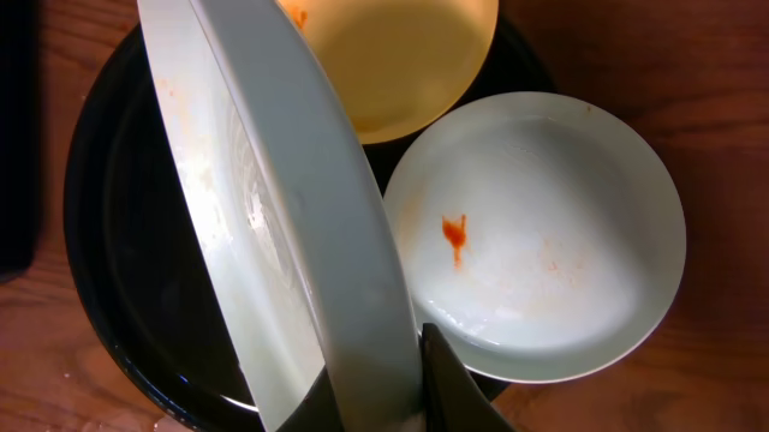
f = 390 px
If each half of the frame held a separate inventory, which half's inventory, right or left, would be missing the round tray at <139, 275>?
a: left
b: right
b
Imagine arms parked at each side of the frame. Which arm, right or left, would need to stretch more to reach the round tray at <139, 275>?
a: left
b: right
b
